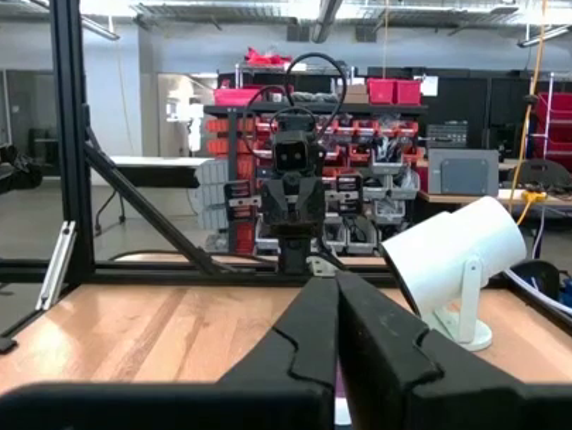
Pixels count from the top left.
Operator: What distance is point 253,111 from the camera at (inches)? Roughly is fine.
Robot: 96in
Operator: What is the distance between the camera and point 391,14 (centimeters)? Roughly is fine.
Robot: 486cm
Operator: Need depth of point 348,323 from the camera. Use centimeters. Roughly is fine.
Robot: 9cm
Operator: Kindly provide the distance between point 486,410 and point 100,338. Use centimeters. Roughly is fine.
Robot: 61cm
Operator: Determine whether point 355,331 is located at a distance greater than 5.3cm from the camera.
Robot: Yes
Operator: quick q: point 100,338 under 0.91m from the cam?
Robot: Yes
